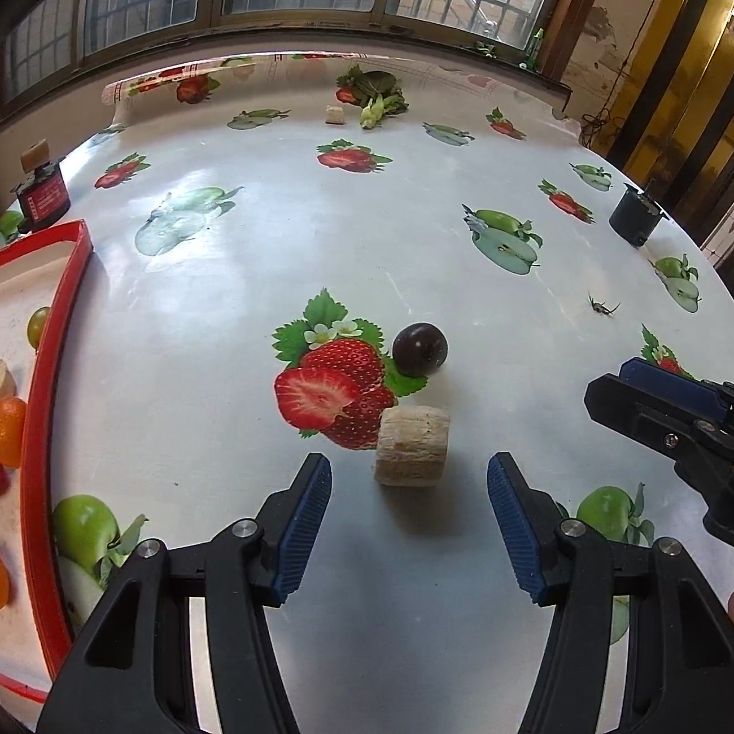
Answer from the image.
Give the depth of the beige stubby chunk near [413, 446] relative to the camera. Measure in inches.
Roughly 5 in from the viewpoint.
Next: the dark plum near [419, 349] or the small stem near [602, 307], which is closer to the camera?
The dark plum is nearer the lens.
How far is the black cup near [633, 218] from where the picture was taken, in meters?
Somewhere near 0.34 m.
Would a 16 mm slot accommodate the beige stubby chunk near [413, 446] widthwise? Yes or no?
no
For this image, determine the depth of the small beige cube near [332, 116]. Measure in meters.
0.35 m.
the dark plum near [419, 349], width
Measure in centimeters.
Approximately 3 cm.
